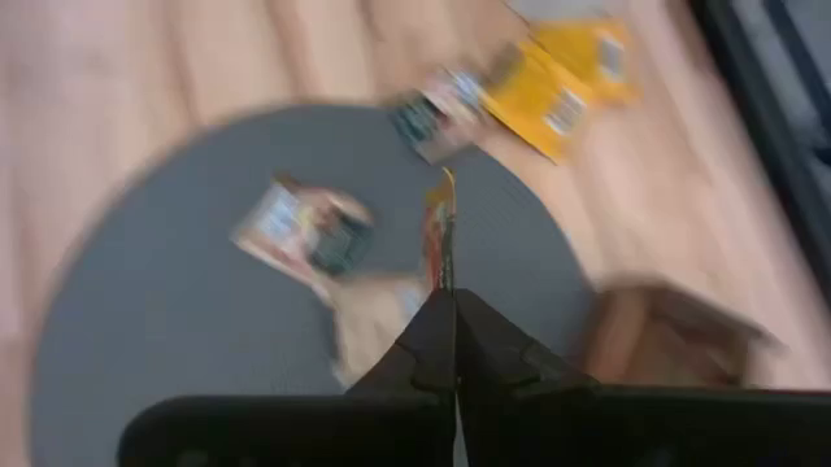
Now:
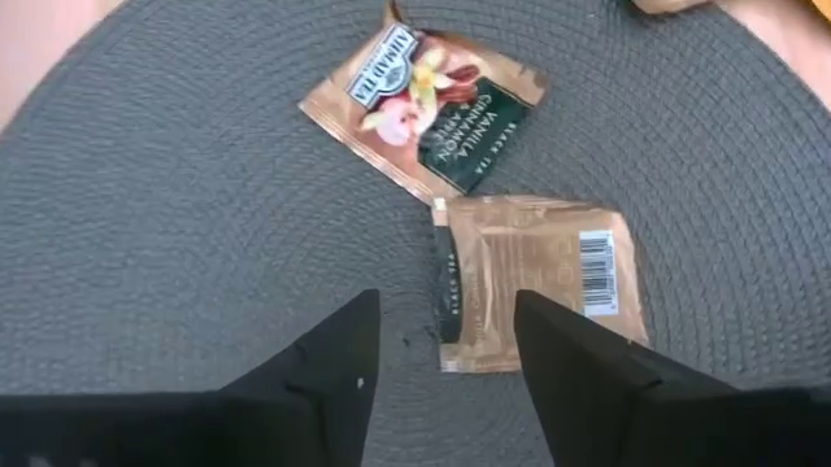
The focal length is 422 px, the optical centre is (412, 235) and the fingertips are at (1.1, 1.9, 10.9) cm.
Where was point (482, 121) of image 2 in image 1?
[344, 239]
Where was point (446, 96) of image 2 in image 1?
[321, 228]
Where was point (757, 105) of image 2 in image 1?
[500, 200]
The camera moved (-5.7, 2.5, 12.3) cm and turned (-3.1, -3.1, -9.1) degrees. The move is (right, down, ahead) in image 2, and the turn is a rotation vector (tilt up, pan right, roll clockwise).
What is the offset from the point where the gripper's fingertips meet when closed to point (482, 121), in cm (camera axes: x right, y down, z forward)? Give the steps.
In image 1: (344, 239)
Lens distortion: small
With the camera's turn undone = (344, 239) rotated by (3.1, 3.1, 9.1) degrees = (369, 207)
Disparity in x = 369 - 482 = -113 px
Pixels from centre = 369 - 412 = -43 px
Depth = (focal length * move right - pixels from centre * move ahead) / disparity = (422 * (-5.7) - (-43) * 12.3) / (-113) = (-2405.4 - (-528.9)) / (-113) = -1876.5 / (-113) = 16.6 cm
Right of the camera = (x - centre x) * depth / focal length = (482 - 412) * 16.6 / 422 = 2.8 cm
Down from the camera = (y - centre y) * depth / focal length = (121 - 235) * 16.6 / 422 = -4.5 cm
Offset = (right, down, depth) - fingertips = (2.8, -4.5, 16.6) - (1.1, 1.9, 10.9) = (1.7, -6.4, 5.7) cm
Is that point where the fingertips would close? no
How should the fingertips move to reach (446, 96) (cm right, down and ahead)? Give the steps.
In image 1: (321, 228)
Lens distortion: small
With the camera's turn undone = (321, 228) rotated by (3.1, 3.1, 9.1) degrees = (348, 193)
Disparity in x = 348 - 446 = -98 px
Pixels from centre = 348 - 412 = -64 px
Depth = (focal length * move right - pixels from centre * move ahead) / disparity = (422 * (-5.7) - (-64) * 12.3) / (-98) = (-2405.4 - (-787.2)) / (-98) = -1618.2 / (-98) = 16.5 cm
Right of the camera = (x - centre x) * depth / focal length = (446 - 412) * 16.5 / 422 = 1.3 cm
Down from the camera = (y - centre y) * depth / focal length = (96 - 235) * 16.5 / 422 = -5.4 cm
Offset = (right, down, depth) - fingertips = (1.3, -5.4, 16.5) - (1.1, 1.9, 10.9) = (0.2, -7.3, 5.6) cm
Is that point where the fingertips would close? no
